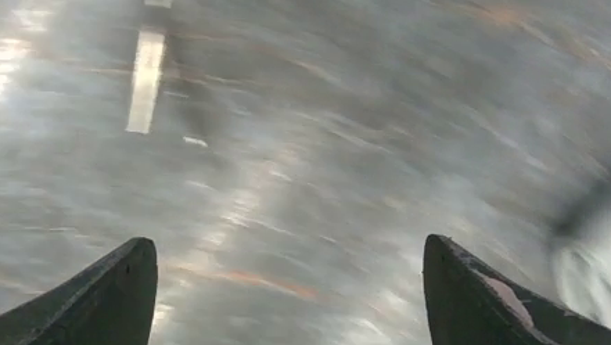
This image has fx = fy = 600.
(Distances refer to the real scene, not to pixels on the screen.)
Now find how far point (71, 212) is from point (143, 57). 78 millimetres
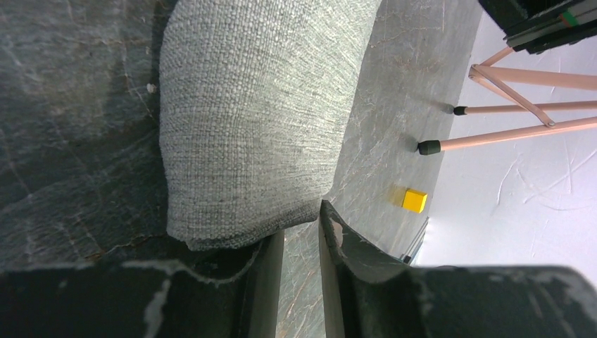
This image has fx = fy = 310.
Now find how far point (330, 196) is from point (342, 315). 138 millimetres
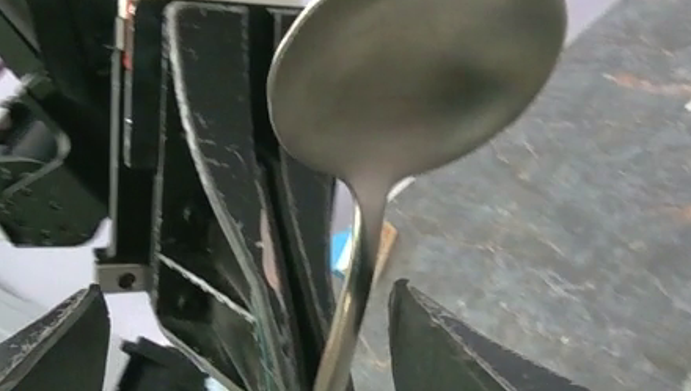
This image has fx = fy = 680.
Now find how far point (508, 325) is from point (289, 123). 379 millimetres
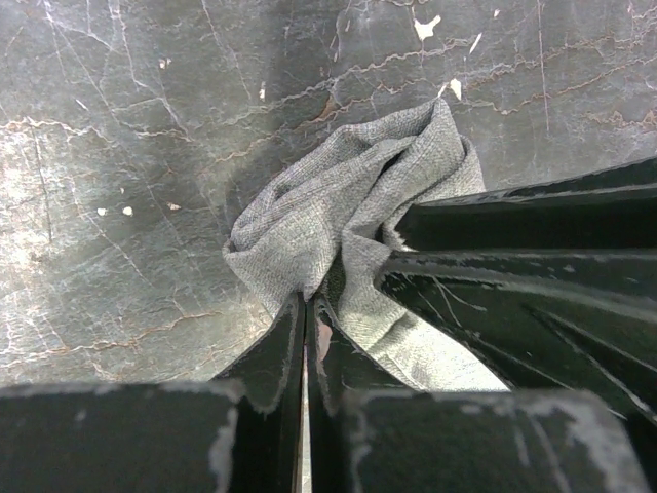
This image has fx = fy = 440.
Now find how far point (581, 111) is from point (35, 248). 218 millimetres
